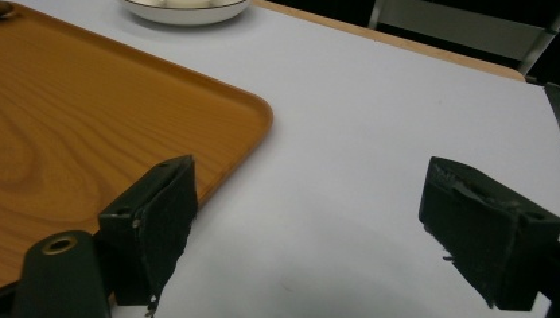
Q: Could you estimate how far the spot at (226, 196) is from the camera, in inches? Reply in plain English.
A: In this image, the depth of the spot at (226, 196) is roughly 7.3 inches.
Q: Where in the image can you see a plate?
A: (186, 12)
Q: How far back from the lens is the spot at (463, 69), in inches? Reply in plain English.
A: The estimated depth of the spot at (463, 69) from the camera is 13.8 inches.
